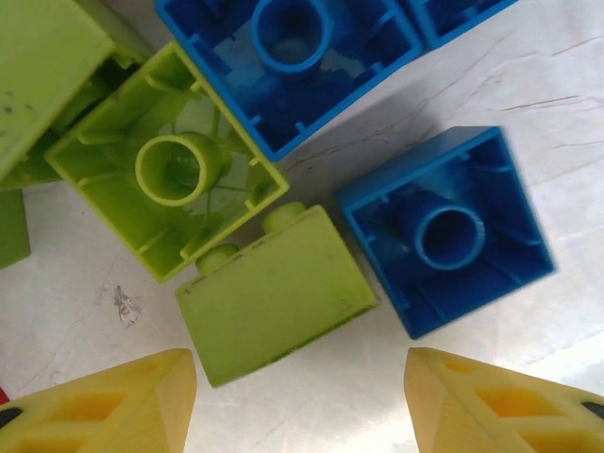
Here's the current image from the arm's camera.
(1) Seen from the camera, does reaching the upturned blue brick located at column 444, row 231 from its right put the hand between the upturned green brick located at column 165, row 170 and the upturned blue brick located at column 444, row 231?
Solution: No
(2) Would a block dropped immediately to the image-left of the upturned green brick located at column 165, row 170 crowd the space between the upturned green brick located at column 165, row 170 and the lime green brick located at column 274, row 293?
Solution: No
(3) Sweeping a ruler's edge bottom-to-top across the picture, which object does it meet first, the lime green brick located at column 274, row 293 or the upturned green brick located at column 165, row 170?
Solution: The lime green brick
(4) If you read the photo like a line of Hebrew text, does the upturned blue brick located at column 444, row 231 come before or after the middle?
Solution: Before
